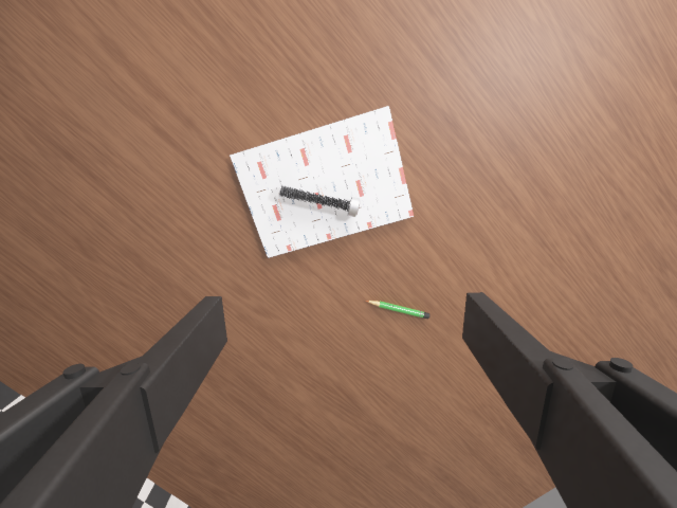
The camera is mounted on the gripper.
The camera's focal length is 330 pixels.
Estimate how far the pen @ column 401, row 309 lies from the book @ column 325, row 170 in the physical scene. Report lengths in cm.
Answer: 22.3
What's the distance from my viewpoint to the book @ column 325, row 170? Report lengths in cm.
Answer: 41.8
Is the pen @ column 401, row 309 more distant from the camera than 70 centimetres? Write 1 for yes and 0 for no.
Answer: 0
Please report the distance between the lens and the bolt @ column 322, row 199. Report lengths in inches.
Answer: 16.2
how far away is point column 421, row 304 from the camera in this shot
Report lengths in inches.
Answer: 19.1
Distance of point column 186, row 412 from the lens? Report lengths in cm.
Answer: 53.7
